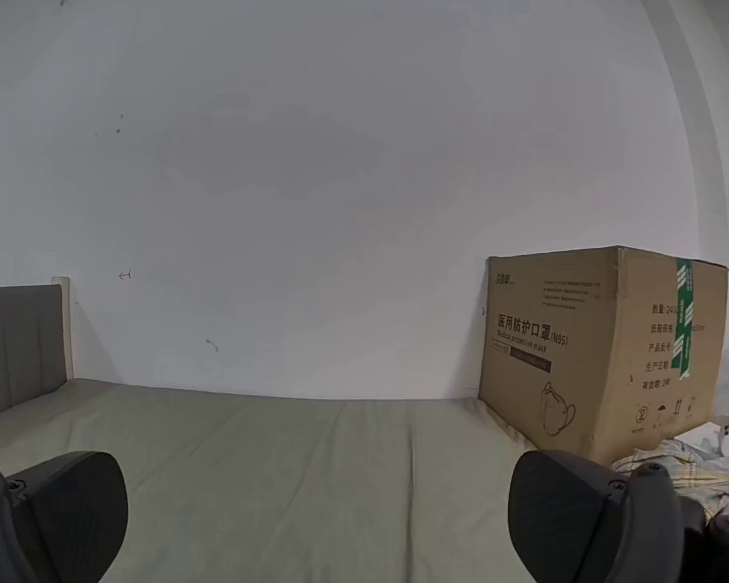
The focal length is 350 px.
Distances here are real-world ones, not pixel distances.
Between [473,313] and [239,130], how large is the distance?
1011 millimetres

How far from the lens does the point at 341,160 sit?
1102 mm

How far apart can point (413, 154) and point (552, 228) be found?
1.946ft

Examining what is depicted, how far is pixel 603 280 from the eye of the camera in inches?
25.11

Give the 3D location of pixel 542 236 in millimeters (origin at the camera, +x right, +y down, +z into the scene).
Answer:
(669, -201, 1215)

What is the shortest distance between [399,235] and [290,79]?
66.0 centimetres

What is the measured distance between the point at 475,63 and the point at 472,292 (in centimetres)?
87.6

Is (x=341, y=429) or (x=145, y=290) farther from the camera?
(x=145, y=290)

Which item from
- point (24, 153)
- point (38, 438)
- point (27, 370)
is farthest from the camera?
point (24, 153)

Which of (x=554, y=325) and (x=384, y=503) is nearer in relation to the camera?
(x=384, y=503)

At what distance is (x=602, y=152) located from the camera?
124.1 centimetres

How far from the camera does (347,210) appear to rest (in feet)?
3.657

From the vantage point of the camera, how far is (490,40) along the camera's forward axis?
115.1 centimetres

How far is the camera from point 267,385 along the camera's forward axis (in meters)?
1.103

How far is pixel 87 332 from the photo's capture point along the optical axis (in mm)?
996

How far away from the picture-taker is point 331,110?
42.84 inches

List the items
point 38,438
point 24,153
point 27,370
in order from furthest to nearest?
point 24,153 → point 27,370 → point 38,438

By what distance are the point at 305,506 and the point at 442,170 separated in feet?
3.485

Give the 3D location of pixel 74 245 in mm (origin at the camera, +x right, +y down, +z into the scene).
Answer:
(-1042, -172, 974)

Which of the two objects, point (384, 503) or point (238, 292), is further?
point (238, 292)

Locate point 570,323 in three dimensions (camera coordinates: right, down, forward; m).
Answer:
(0.485, 0.074, 0.744)

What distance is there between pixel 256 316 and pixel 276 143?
1.894 feet

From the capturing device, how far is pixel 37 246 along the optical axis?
0.944 metres
